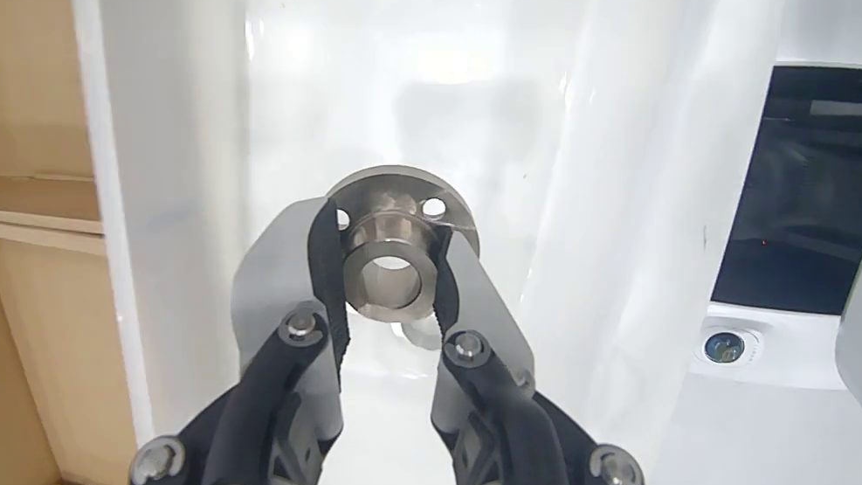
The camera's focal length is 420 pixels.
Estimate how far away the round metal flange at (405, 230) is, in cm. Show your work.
True span ≈ 5.0 cm
Edge pixels: (394, 166), (421, 319)
Span in the image = sqrt((421 - 394)^2 + (319 - 166)^2) = 155 px
Depth = focal length * true span / span in the image = 420 * 5.0 / 155 = 13.5 cm
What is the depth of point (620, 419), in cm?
25.2
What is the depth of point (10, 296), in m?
0.324
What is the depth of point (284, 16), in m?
0.213
